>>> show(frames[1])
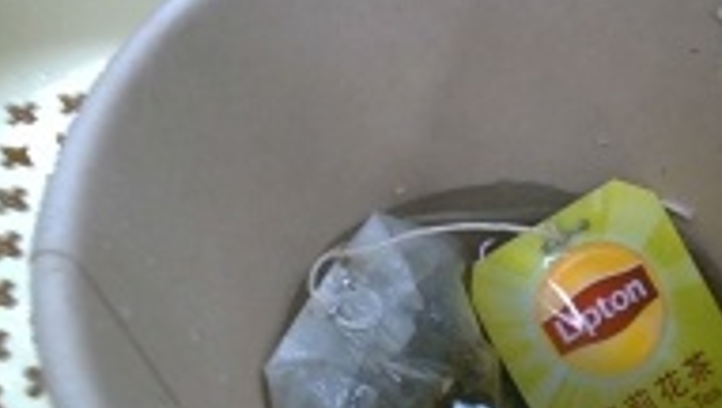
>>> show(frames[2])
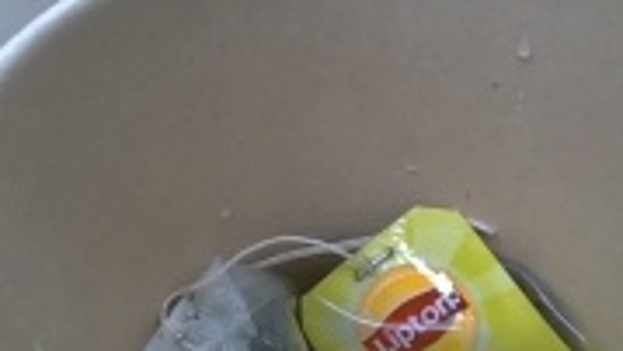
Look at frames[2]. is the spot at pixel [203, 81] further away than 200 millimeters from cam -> no
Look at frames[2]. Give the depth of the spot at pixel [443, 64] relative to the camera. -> around 122 millimeters
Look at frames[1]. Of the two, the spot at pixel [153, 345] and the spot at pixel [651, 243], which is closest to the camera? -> the spot at pixel [153, 345]
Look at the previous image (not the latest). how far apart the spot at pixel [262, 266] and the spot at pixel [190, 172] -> around 21 millimeters
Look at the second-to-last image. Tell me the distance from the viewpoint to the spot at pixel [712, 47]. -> around 107 millimeters
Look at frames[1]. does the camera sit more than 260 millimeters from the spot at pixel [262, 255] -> no
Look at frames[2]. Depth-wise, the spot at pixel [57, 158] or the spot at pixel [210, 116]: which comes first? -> the spot at pixel [57, 158]
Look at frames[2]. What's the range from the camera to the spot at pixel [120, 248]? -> around 112 millimeters
